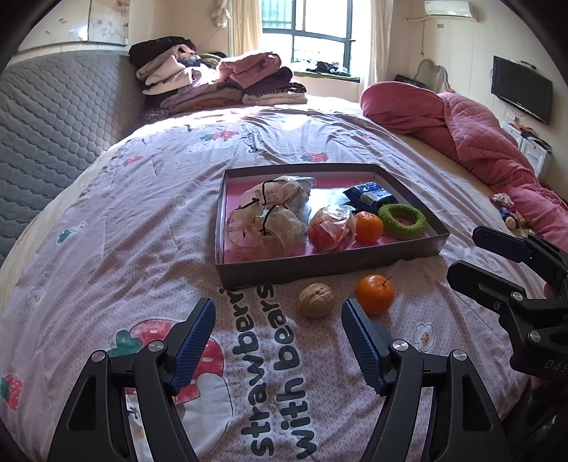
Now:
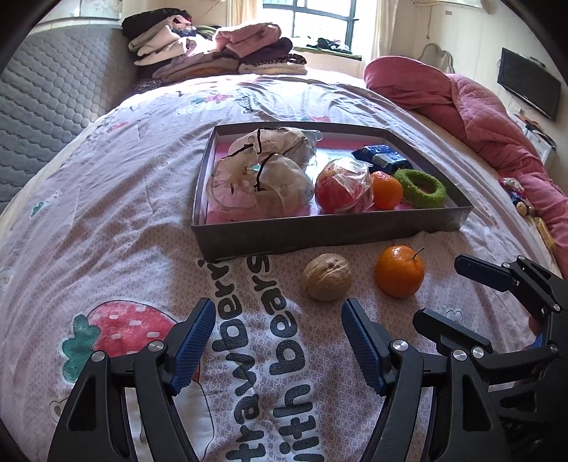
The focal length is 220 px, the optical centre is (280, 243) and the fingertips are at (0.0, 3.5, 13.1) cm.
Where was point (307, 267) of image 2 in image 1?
[300, 293]
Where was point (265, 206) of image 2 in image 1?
[269, 246]
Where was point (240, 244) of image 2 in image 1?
[251, 276]
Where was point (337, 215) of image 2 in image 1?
[324, 254]
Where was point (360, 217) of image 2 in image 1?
[343, 254]
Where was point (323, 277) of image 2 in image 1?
[311, 301]
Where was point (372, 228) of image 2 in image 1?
[354, 261]
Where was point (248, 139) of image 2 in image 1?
[255, 193]
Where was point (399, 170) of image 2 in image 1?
[384, 206]
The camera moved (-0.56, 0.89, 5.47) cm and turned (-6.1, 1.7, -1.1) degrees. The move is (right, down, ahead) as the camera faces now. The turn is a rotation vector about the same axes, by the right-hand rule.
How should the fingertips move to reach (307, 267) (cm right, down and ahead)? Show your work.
In image 1: (300, 293)
Lens distortion: too large to triangulate
Depth ≈ 14.0 cm
Right of the camera = (x - centre x) × depth / focal length = (307 - 280) × 14.0 / 220 = 1.7 cm
Down from the camera = (y - centre y) × depth / focal length = (267 - 243) × 14.0 / 220 = 1.5 cm
Offset = (right, down, depth) - fingertips = (1.7, 1.5, 14.0) - (0.0, 3.5, 13.1) = (1.7, -2.0, 0.9) cm
Would the fingertips close on that exact spot? maybe
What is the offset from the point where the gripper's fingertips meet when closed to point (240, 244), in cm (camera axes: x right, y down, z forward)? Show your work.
In image 1: (251, 276)
Lens distortion: small
Corrected for the turn = (251, 276) rotated by (6.1, -1.7, 1.1) degrees = (244, 252)
Disparity in y = 252 - 244 = 8 px, too small to triangulate
Depth ≈ 15.8 cm
Right of the camera = (x - centre x) × depth / focal length = (240 - 280) × 15.8 / 220 = -2.9 cm
Down from the camera = (y - centre y) × depth / focal length = (244 - 243) × 15.8 / 220 = 0.1 cm
Offset = (right, down, depth) - fingertips = (-2.9, 0.1, 15.8) - (0.0, 3.5, 13.1) = (-2.9, -3.4, 2.7) cm
Would the fingertips close on that exact spot? no
